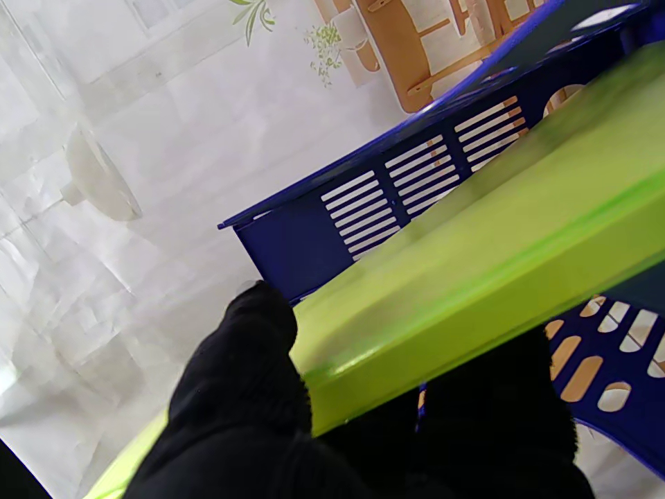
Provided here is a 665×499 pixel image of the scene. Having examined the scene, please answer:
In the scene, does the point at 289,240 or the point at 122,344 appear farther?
the point at 122,344

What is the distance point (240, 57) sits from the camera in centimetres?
53.5

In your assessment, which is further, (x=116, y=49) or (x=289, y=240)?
(x=116, y=49)

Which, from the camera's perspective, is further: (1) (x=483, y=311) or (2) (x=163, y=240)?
(2) (x=163, y=240)

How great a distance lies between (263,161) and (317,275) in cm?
30.1

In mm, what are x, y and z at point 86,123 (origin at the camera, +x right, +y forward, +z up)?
(-344, 554, 176)

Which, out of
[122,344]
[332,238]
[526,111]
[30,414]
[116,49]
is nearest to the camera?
[526,111]

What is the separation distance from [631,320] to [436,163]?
0.160 m

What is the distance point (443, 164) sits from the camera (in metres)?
0.279

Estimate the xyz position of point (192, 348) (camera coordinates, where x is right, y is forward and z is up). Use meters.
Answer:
(-0.232, 0.637, -0.166)

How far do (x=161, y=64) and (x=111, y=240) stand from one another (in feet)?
0.867

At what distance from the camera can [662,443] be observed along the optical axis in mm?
137

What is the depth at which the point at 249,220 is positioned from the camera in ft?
1.020

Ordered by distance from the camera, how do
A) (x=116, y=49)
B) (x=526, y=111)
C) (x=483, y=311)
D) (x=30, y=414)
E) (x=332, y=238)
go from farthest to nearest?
(x=30, y=414)
(x=116, y=49)
(x=332, y=238)
(x=526, y=111)
(x=483, y=311)

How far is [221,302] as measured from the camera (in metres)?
0.620

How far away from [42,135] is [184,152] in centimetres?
19.8

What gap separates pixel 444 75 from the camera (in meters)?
0.539

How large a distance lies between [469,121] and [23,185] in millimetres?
632

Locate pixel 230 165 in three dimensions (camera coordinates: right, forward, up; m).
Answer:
(-0.149, 0.570, 0.121)

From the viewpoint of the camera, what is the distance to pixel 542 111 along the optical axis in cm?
25.0

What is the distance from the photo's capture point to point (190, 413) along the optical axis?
0.211ft

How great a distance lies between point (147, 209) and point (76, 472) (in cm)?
55.0

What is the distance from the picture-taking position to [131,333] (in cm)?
63.1
